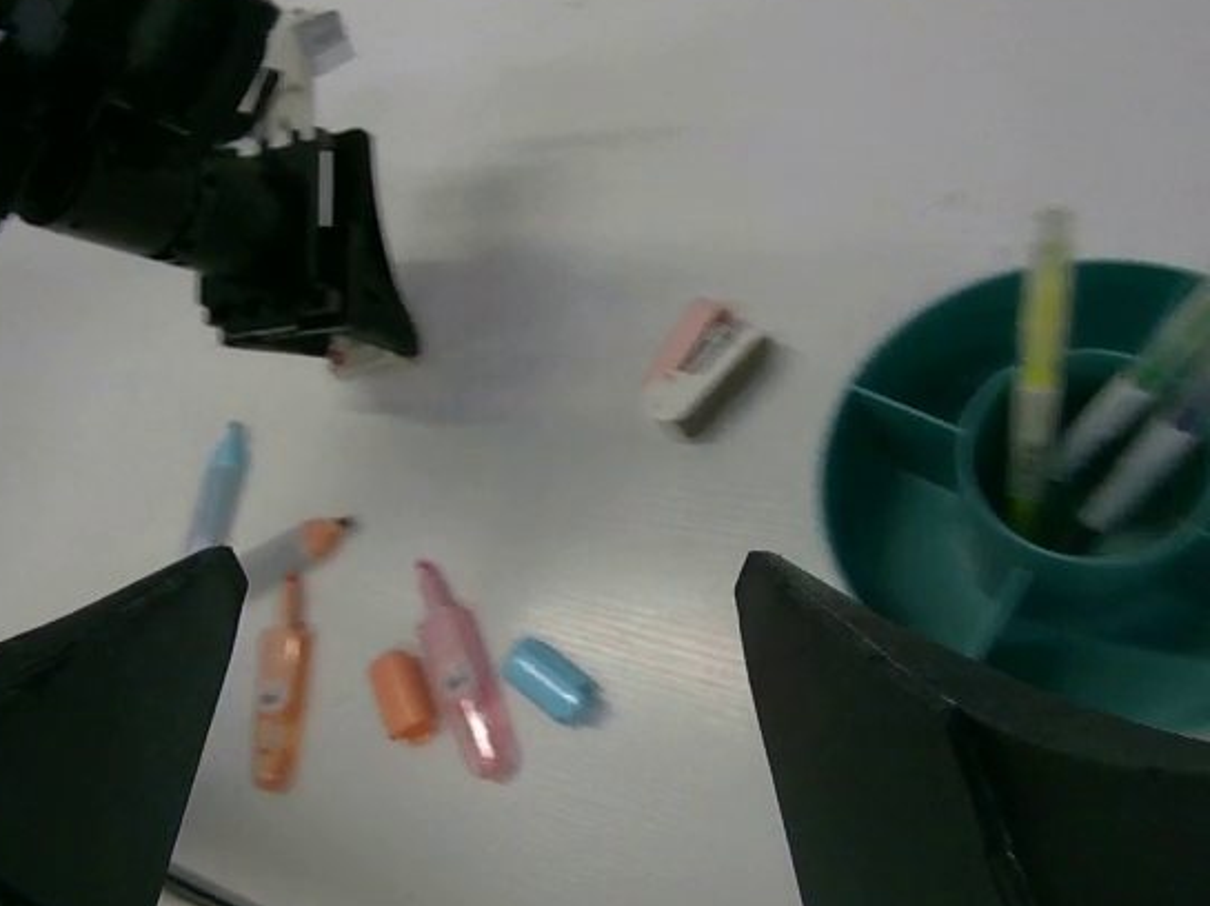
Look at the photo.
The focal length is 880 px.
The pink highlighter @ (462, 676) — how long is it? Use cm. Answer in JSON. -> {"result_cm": 11.7}
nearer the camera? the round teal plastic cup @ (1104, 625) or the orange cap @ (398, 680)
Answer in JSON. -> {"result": "round teal plastic cup"}
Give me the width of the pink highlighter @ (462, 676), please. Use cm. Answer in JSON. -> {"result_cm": 3.0}
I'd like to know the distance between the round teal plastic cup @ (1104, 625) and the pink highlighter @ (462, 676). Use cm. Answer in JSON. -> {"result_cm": 26.0}
